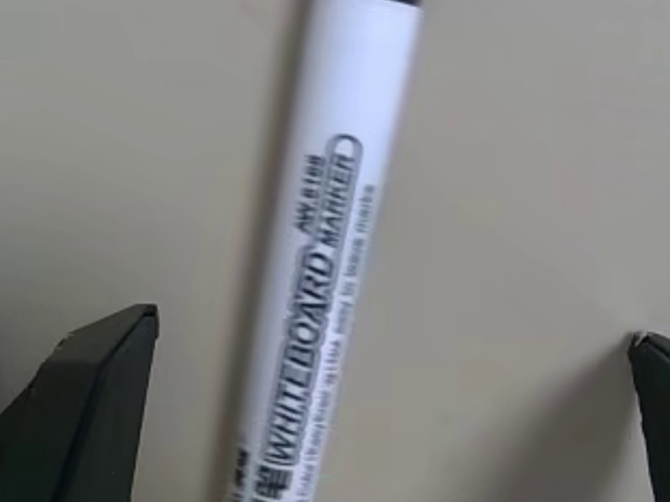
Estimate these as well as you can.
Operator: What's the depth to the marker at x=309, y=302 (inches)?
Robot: In camera coordinates, the marker at x=309, y=302 has a depth of 4.8 inches.
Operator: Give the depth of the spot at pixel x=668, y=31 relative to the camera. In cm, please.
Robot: In camera coordinates, the spot at pixel x=668, y=31 has a depth of 11.9 centimeters.
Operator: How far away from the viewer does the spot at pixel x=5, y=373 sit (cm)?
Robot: Relative to the camera, the spot at pixel x=5, y=373 sits at a depth of 14.1 centimeters.
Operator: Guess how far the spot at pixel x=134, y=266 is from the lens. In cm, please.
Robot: From where the picture was taken, the spot at pixel x=134, y=266 is about 13.4 centimeters away.
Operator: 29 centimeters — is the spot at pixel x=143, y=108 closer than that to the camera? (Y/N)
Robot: Y
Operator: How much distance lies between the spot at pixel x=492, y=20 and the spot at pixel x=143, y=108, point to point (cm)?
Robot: Going straight from the spot at pixel x=492, y=20 to the spot at pixel x=143, y=108 covers 5.2 centimeters.
